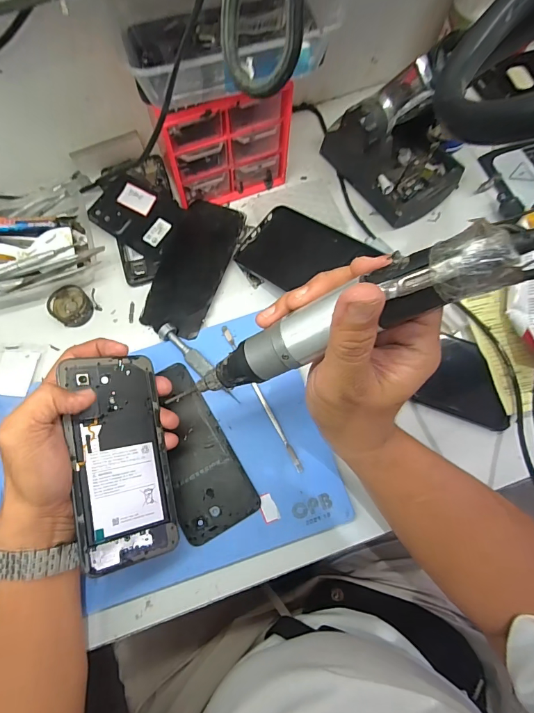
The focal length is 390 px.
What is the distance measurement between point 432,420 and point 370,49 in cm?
43.4

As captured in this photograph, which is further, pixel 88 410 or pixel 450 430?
pixel 450 430

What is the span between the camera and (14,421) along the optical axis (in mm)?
246

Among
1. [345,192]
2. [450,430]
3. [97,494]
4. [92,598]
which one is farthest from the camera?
[345,192]

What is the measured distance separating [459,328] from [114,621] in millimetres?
429

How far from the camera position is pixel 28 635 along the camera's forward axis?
0.259 meters

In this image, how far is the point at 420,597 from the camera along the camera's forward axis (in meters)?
0.469

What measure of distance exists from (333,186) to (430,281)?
0.319 metres

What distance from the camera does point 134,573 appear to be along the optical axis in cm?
33.0

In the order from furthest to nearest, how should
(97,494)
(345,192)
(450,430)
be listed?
(345,192) → (450,430) → (97,494)

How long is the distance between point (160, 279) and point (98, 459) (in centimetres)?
20.3

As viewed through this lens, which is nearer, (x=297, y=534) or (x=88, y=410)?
(x=88, y=410)

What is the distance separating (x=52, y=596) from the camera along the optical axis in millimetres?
272

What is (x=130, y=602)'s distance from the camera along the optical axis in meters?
0.327

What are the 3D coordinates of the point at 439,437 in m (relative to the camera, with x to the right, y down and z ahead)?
(0.166, 0.079, 0.383)

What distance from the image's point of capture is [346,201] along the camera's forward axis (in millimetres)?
463

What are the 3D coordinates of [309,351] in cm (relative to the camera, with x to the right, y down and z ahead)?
(2.4, -0.2, 23.4)

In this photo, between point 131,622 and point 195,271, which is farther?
point 195,271

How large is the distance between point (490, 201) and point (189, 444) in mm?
421

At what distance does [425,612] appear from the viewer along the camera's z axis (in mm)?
461

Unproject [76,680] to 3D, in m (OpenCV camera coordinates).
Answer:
(-0.154, 0.261, 0.290)

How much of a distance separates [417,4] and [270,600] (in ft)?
2.292

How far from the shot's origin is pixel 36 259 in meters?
0.407
